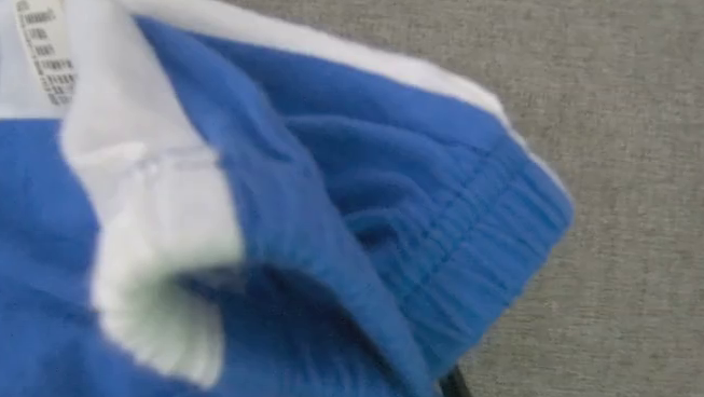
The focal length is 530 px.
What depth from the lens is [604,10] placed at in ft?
0.574

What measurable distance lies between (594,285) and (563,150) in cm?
4.3

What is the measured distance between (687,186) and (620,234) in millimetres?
27

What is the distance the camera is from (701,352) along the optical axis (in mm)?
153

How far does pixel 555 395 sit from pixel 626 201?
65 mm

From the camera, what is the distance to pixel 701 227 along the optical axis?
159mm

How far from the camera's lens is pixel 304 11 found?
17.7cm

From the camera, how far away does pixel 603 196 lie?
0.162 m

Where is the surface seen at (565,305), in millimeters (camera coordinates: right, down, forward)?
(66, 33, 158)

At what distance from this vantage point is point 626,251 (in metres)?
0.159

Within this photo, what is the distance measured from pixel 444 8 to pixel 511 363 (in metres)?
0.114

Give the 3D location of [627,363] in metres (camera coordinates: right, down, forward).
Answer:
(0.086, 0.051, 0.154)

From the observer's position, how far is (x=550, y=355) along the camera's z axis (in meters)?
0.156

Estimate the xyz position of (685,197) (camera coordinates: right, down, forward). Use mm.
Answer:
(104, -1, 161)

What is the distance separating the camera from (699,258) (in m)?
0.157

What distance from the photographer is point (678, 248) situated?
15.8 cm
